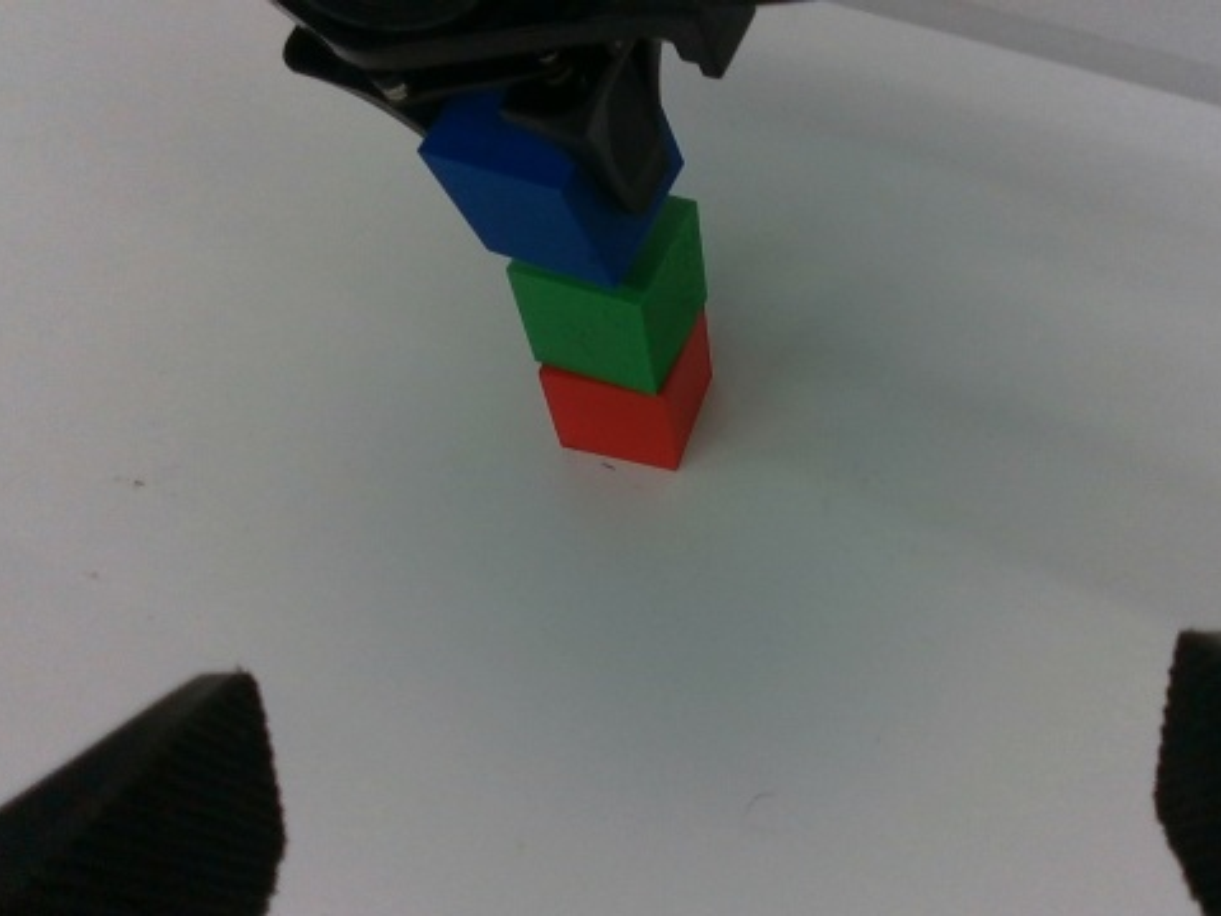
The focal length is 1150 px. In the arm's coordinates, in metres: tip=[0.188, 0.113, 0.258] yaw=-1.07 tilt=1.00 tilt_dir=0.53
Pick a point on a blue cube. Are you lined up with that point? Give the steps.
Blue cube: pixel (530, 187)
Going straight down, the gripper lands: below the image
Gap right in the image ≈ -0.050 m
Gap up in the image ≈ 0.202 m
Image right, in the arm's axes = (cos(yaw), sin(yaw)) = (cos(-1.07), sin(-1.07)) = (0.480, -0.877)
Image up, in the arm's axes = (-sin(yaw), cos(yaw)) = (0.877, 0.480)
Move = gap right × image right + gap up × image up = -0.050 × (0.480, -0.877) + 0.202 × (0.877, 0.480) = (0.153, 0.141) m
Target = tip + move = (0.188, 0.113) + (0.153, 0.141) = (0.341, 0.254) m
Distance to move = √(0.153² + 0.141²) = 0.208 m
Lined up (within 0.02 m)? 0.208 ≥ 0.02, so no
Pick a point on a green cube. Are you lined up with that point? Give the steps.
Green cube: pixel (609, 301)
Going straight down, the gripper lands: below the image
Gap right in the image ≈ -0.037 m
Gap up in the image ≈ 0.226 m
Image right, in the arm's axes = (cos(yaw), sin(yaw)) = (cos(-1.07), sin(-1.07)) = (0.480, -0.877)
Image up, in the arm's axes = (-sin(yaw), cos(yaw)) = (0.877, 0.480)
Move = gap right × image right + gap up × image up = -0.037 × (0.480, -0.877) + 0.226 × (0.877, 0.480) = (0.180, 0.141) m
Target = tip + move = (0.188, 0.113) + (0.180, 0.141) = (0.368, 0.254) m
Distance to move = √(0.180² + 0.141²) = 0.229 m
Lined up (within 0.02 m)? 0.229 ≥ 0.02, so no
